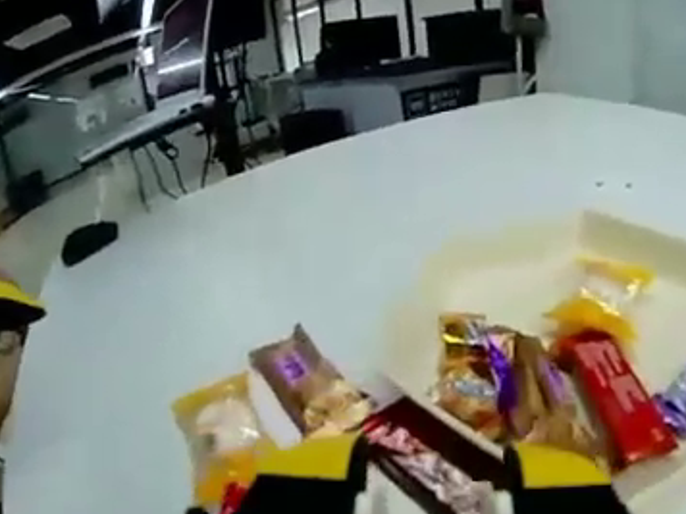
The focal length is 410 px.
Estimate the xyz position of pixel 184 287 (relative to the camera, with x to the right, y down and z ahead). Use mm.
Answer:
(-146, 27, 347)

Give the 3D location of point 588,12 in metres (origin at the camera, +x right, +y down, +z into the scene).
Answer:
(1.349, -1.467, 1.711)

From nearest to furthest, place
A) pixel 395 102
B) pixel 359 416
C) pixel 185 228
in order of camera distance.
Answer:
pixel 359 416 → pixel 185 228 → pixel 395 102

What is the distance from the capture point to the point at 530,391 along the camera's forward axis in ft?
0.457

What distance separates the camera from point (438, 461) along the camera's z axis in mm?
142

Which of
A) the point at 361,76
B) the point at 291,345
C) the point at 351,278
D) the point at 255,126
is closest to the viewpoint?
the point at 291,345

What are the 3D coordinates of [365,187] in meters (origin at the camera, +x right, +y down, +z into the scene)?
(0.025, -0.083, 0.477)

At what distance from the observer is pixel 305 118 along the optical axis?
256.7 cm

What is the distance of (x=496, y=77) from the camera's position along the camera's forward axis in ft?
7.119

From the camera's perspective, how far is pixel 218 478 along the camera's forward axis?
162 mm

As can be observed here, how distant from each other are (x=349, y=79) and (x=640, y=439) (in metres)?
2.475

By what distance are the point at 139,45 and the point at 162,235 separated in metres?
6.202

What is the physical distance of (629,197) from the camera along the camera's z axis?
33.2 centimetres

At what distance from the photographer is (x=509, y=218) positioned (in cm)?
33.5

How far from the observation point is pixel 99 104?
16.499 ft

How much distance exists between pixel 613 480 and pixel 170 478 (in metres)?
0.205

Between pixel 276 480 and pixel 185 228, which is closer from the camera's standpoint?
pixel 276 480

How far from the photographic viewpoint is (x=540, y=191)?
0.377 m

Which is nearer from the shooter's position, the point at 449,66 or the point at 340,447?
the point at 340,447

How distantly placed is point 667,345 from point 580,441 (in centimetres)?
9.5

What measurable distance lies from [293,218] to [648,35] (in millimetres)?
2476

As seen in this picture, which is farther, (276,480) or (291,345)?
(291,345)

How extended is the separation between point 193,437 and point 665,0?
2.723m
